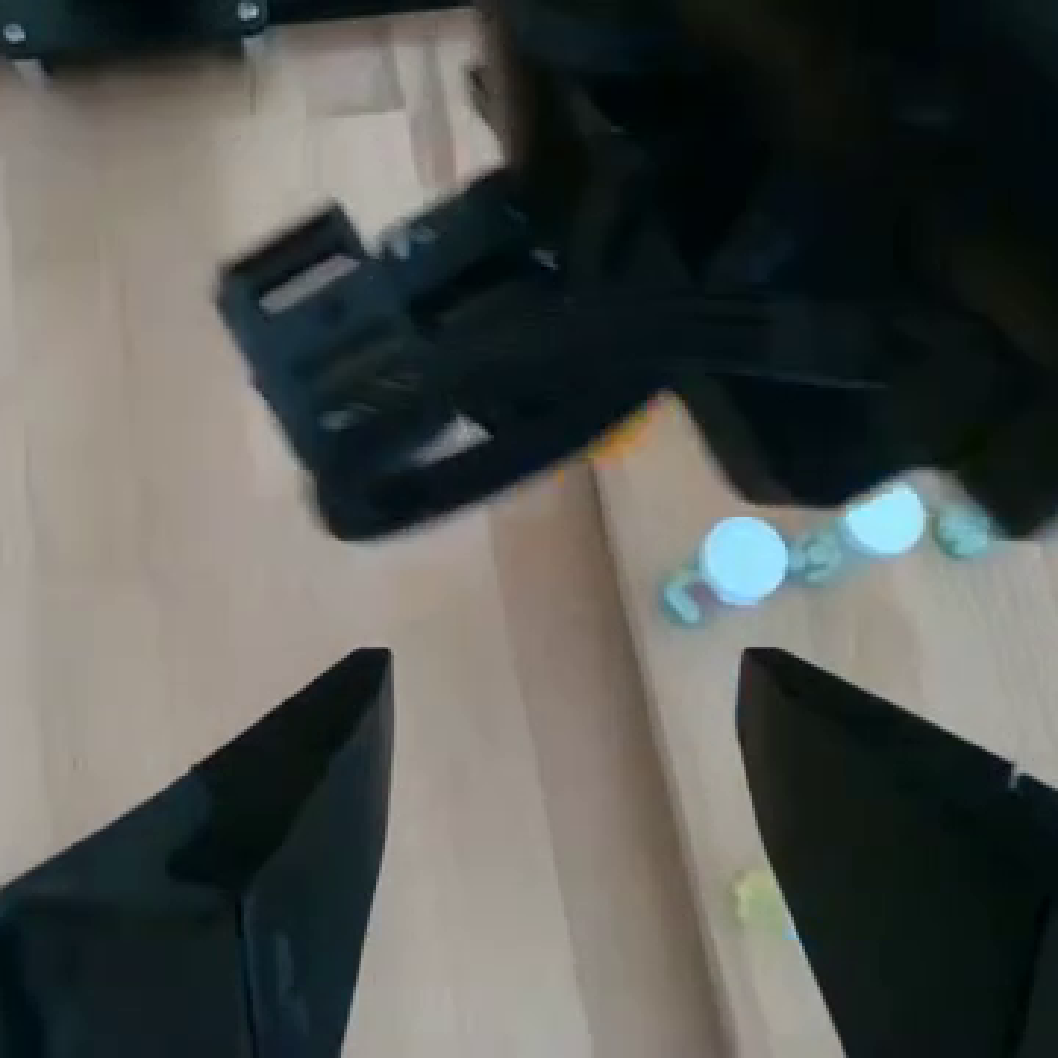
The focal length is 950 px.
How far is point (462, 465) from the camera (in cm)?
12.6
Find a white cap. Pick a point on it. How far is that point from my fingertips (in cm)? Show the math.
Where the fingertips would meet: at (553, 679), depth ≈ 10.9 cm
White cap: at (742, 553), depth ≈ 29.9 cm
Forward = object depth - fingertip depth = 29.9 - 10.9 = 19.0 cm
Right of the fingertips ≈ 7.8 cm
Down from the fingertips ≈ -0.7 cm
Distance = √(forward² + right² + down²) = √(19.0² + 7.8² + (-0.7)²) = 20.6 cm
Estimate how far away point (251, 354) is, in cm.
18.2
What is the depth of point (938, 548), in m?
0.369
